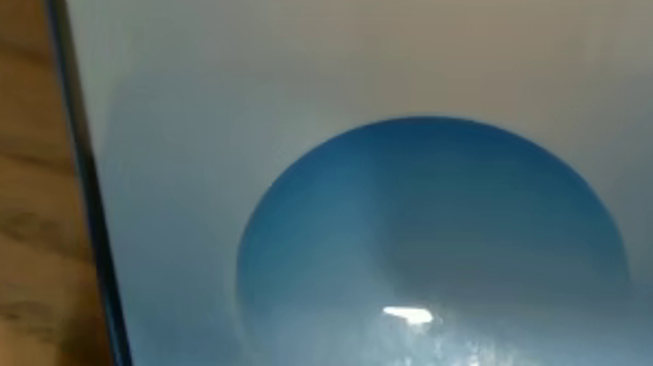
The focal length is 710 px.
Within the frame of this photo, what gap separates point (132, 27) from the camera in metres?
0.075

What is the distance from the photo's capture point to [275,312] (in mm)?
85

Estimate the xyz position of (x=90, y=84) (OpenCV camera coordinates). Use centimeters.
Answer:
(-2.4, -1.0, 7.8)

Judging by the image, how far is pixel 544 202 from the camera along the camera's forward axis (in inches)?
2.93

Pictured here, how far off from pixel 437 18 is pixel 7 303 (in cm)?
6.8

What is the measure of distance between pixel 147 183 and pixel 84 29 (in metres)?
0.017

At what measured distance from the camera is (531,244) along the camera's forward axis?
76 mm

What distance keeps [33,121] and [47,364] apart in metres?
0.035

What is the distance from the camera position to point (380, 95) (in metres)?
0.073

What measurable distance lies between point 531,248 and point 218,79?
3.8 cm

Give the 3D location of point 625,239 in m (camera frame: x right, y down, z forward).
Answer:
(0.033, 0.006, 0.074)

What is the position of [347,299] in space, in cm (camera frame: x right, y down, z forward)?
(0.3, 1.3, 8.2)

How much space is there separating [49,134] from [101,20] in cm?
1.9

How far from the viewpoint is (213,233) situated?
82 millimetres

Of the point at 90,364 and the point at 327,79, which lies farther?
the point at 90,364

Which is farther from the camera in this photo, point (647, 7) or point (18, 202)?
point (18, 202)

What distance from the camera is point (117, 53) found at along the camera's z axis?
0.076 metres

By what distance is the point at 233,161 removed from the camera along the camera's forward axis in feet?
0.257

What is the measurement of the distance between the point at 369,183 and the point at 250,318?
0.023m

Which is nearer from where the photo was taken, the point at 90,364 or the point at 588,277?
the point at 588,277

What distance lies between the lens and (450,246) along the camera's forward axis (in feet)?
0.255
